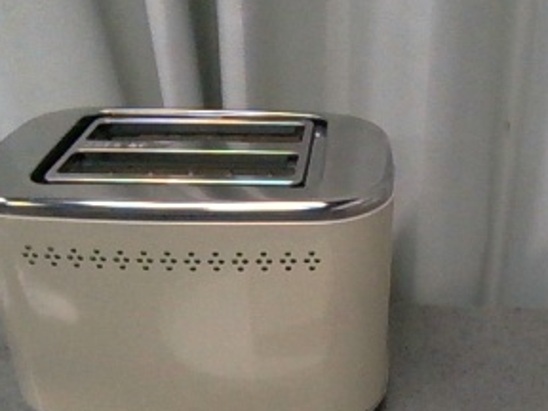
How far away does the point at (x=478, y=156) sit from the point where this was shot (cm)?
About 63.0 centimeters
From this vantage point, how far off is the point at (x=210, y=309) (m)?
About 0.446 meters
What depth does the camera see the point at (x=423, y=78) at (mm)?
About 580 millimeters
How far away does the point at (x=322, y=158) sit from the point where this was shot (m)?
About 0.473 meters
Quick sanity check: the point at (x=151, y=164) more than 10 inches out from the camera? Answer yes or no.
Yes
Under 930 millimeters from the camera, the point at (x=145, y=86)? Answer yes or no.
Yes
